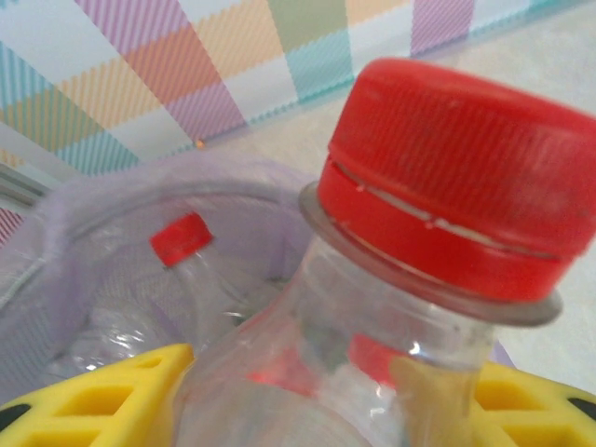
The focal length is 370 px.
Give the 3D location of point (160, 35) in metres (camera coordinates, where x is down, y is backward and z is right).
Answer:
(-0.210, -0.403, -0.147)

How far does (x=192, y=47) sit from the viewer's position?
0.427 m

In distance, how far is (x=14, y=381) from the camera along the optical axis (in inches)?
8.06

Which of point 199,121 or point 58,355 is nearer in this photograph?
point 58,355

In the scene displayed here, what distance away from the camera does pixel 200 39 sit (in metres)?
0.421

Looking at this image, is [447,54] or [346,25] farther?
[447,54]

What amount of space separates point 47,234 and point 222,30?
1.065 ft

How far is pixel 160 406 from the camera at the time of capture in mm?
70

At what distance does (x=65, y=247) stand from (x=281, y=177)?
0.417ft

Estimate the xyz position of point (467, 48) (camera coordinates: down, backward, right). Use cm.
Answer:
(-24.5, -50.3, 24.4)

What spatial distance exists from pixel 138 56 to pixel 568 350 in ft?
1.821

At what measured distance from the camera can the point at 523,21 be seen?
0.505 m

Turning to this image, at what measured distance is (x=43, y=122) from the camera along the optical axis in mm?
458

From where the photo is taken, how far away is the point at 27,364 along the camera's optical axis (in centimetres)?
20.8

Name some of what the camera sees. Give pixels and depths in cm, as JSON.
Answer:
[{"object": "bin", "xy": [56, 252], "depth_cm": 19.8}]

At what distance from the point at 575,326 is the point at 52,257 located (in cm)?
45.7

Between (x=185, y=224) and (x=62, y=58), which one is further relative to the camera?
(x=62, y=58)

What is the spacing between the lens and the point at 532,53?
479 mm
